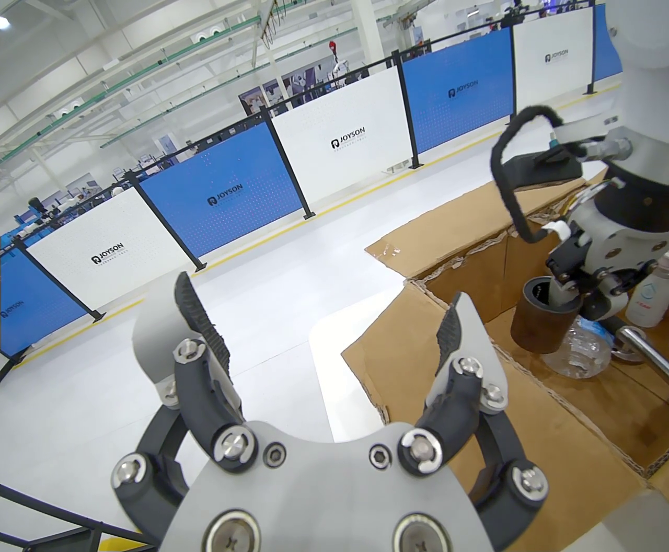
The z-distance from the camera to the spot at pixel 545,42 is 255 centimetres.
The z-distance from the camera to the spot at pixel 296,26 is 705 centimetres.
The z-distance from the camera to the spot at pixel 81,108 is 631 centimetres.
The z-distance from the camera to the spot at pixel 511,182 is 24 centimetres.
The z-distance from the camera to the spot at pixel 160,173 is 239 centimetres.
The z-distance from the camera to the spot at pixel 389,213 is 227 centimetres.
